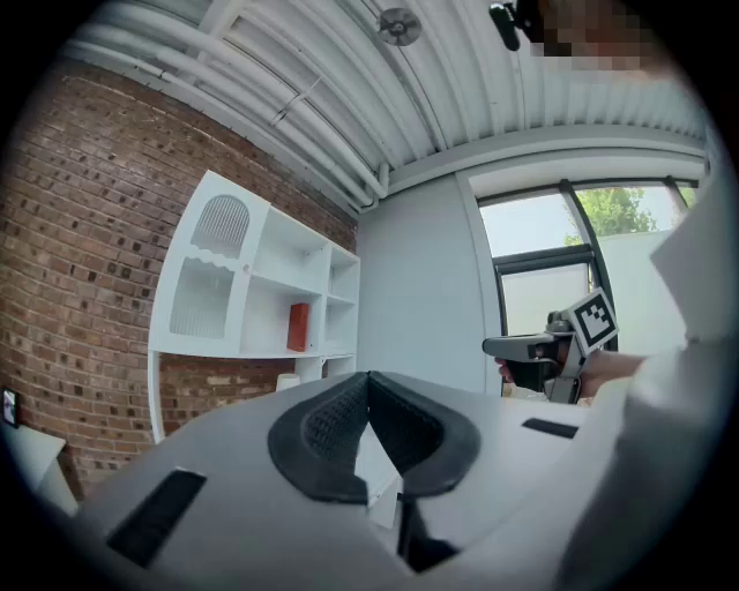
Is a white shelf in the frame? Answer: Yes.
